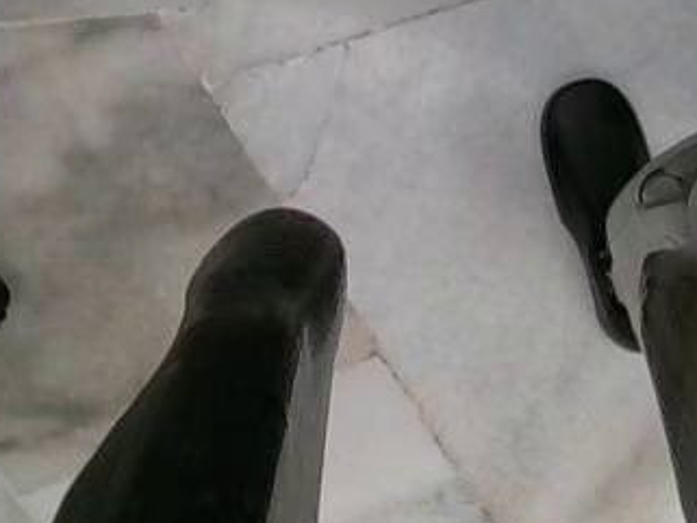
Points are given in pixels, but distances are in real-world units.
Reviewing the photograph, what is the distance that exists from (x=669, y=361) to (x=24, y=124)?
0.64 meters

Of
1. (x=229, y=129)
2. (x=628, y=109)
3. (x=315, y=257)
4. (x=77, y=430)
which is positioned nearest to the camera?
(x=315, y=257)

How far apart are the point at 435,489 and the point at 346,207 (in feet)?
0.71

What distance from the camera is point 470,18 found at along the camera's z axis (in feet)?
1.94

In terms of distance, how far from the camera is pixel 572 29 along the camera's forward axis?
0.58 m

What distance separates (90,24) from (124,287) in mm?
192

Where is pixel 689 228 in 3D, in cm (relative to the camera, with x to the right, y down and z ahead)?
(11.7, -1.1, 29.4)

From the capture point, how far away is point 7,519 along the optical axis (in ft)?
2.37

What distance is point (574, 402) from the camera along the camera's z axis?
2.047 ft

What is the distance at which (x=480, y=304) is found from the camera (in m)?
0.62

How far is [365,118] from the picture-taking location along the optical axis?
2.024 feet

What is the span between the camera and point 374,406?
25.60 inches

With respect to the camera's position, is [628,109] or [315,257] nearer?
[315,257]

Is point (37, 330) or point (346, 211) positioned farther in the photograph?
point (37, 330)

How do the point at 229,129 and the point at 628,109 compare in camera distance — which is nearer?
the point at 628,109

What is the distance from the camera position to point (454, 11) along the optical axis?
0.59 meters

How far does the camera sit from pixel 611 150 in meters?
0.57

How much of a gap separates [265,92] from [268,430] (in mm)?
580

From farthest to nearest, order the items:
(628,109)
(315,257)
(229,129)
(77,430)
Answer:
1. (77,430)
2. (229,129)
3. (628,109)
4. (315,257)

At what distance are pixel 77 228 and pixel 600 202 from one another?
0.38 m

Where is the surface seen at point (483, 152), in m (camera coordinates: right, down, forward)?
(0.094, -0.075, 0.607)

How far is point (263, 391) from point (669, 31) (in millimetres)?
576

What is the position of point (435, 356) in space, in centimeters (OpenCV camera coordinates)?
(6.4, 6.9, 63.6)
